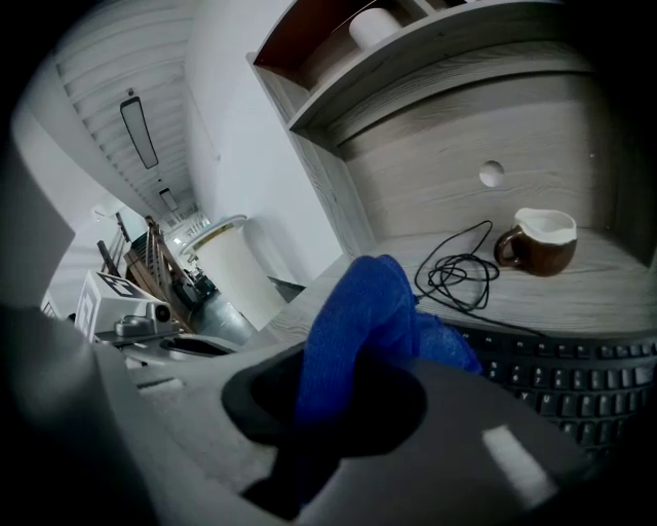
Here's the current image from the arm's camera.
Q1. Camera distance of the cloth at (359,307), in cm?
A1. Roughly 7.7 centimetres

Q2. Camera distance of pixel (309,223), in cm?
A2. Roughly 71.2 centimetres

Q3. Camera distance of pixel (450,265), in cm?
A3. Roughly 20.4 centimetres

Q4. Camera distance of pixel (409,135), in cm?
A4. Roughly 24.0 centimetres

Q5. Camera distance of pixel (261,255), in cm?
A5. Roughly 151.2 centimetres

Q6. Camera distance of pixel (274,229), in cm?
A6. Roughly 98.7 centimetres

